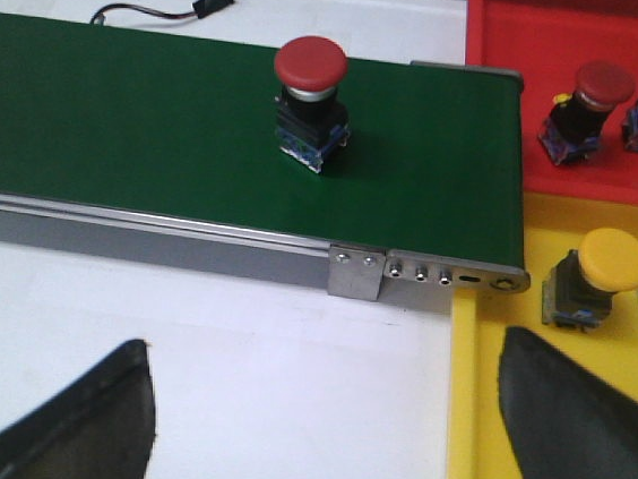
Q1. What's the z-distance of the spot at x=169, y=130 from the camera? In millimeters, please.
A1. about 354 mm

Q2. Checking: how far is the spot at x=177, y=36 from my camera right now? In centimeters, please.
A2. about 39.5 cm

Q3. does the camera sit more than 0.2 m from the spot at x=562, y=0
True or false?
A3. true

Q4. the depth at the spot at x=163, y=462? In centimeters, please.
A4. about 32.7 cm

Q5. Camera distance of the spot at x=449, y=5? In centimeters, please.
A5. about 52.0 cm

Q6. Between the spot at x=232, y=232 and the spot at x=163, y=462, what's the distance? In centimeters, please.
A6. about 13.8 cm

